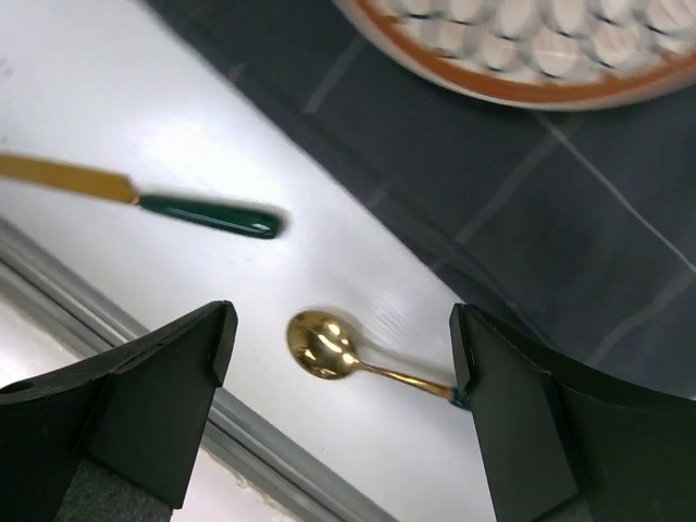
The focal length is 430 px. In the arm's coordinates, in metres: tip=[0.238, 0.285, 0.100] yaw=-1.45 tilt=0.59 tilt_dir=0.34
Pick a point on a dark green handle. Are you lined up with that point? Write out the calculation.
Dark green handle: at (247, 222)
Going straight down, the gripper lands at: (371, 248)
Gap right in the picture ≈ -0.066 m
Gap up in the picture ≈ 0.014 m
Picture right, in the arm's axes = (cos(yaw), sin(yaw)) = (cos(-1.45), sin(-1.45)) = (0.121, -0.993)
Picture up, in the arm's axes = (-sin(yaw), cos(yaw)) = (0.993, 0.121)
Move = gap right · picture right + gap up · picture up = -0.066 · (0.121, -0.993) + 0.014 · (0.993, 0.121) = (0.006, 0.067) m
New position = tip + move = (0.238, 0.285) + (0.006, 0.067) = (0.244, 0.352) m
Distance to move = √(0.006² + 0.067²) = 0.067 m
Lined up (within 0.02 m)? 0.067 ≥ 0.02, so no
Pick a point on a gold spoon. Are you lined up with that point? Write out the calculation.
Gold spoon: at (320, 343)
Going straight down, the gripper lands at: (371, 248)
Gap right in the picture ≈ -0.029 m
Gap up in the picture ≈ -0.058 m
Picture right, in the arm's axes = (cos(yaw), sin(yaw)) = (cos(-1.45), sin(-1.45)) = (0.121, -0.993)
Picture up, in the arm's axes = (-sin(yaw), cos(yaw)) = (0.993, 0.121)
Move = gap right · picture right + gap up · picture up = -0.029 · (0.121, -0.993) + (-0.058) · (0.993, 0.121) = (-0.061, 0.022) m
New position = tip + move = (0.238, 0.285) + (-0.061, 0.022) = (0.177, 0.307) m
Distance to move = √((-0.061)² + 0.022²) = 0.065 m
Lined up (within 0.02 m)? 0.065 ≥ 0.02, so no
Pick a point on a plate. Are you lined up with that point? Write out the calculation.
Plate: at (569, 54)
Going straight down, the gripper lands at: (371, 248)
Gap right in the picture ≈ 0.083 m
Gap up in the picture ≈ 0.091 m
Picture right, in the arm's axes = (cos(yaw), sin(yaw)) = (cos(-1.45), sin(-1.45)) = (0.121, -0.993)
Picture up, in the arm's axes = (-sin(yaw), cos(yaw)) = (0.993, 0.121)
Move = gap right · picture right + gap up · picture up = 0.083 · (0.121, -0.993) + 0.091 · (0.993, 0.121) = (0.100, -0.071) m
New position = tip + move = (0.238, 0.285) + (0.100, -0.071) = (0.338, 0.214) m
Distance to move = √(0.100² + (-0.071)²) = 0.123 m
Lined up (within 0.02 m)? 0.123 ≥ 0.02, so no
